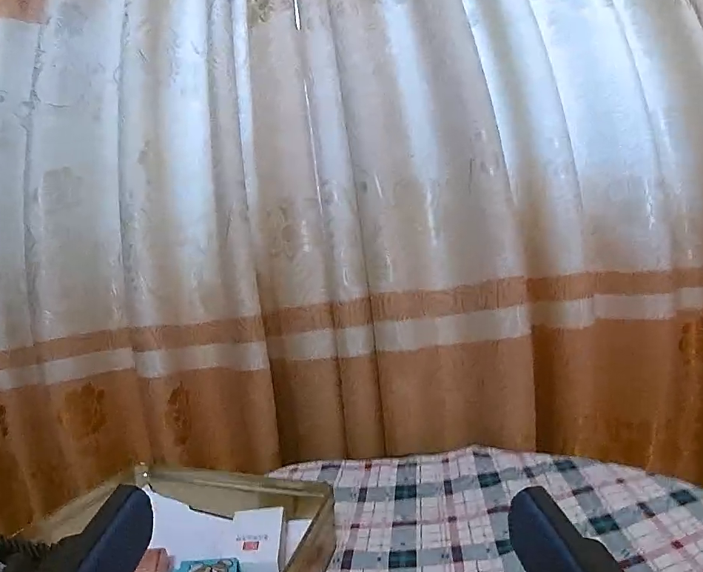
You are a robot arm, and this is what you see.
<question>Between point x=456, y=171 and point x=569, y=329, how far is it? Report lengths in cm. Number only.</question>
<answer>23.1</answer>
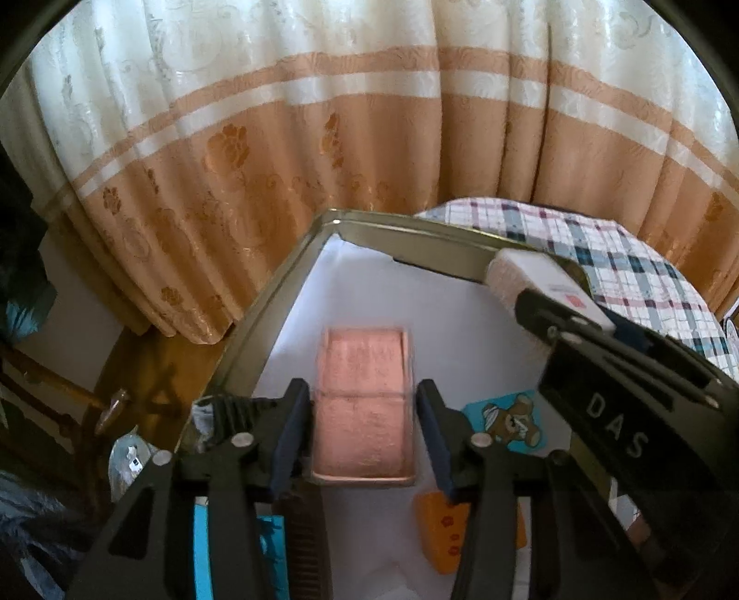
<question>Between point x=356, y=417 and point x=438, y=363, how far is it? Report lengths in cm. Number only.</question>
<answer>8.1</answer>
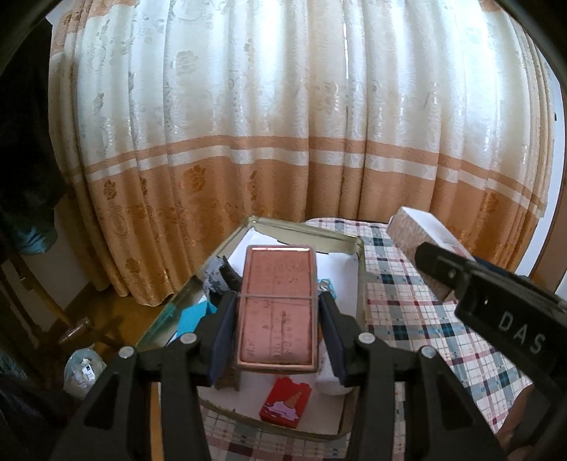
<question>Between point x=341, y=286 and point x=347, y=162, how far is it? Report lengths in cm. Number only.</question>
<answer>30.7</answer>
